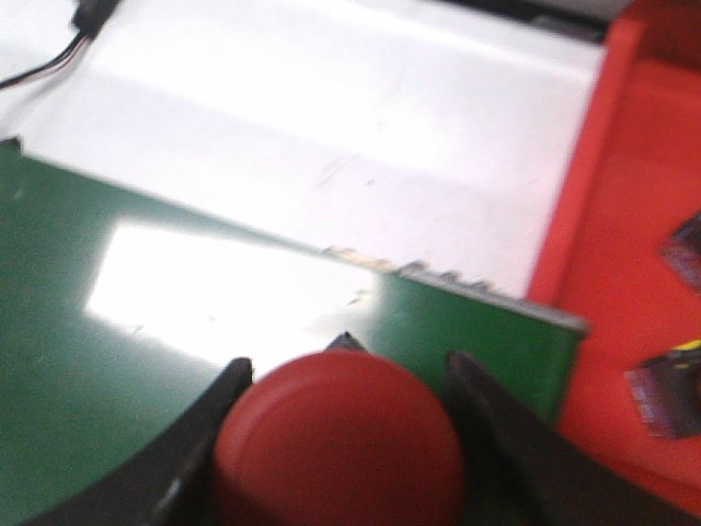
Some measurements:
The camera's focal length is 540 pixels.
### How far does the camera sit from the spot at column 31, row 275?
22.3 centimeters

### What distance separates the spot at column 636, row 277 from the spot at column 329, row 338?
16.9 centimeters

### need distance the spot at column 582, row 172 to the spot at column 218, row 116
19.9 centimeters

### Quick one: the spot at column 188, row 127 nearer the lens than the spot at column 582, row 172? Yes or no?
no

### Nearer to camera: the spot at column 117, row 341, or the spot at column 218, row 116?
the spot at column 117, row 341

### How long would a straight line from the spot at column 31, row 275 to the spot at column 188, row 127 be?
12.7 centimeters

